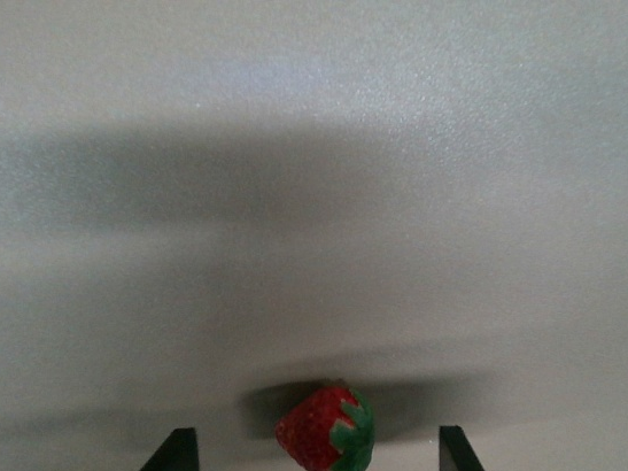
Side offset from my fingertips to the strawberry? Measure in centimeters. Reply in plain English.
To be in line with the strawberry, the fingertips should slide 0.3 centimetres to the right.
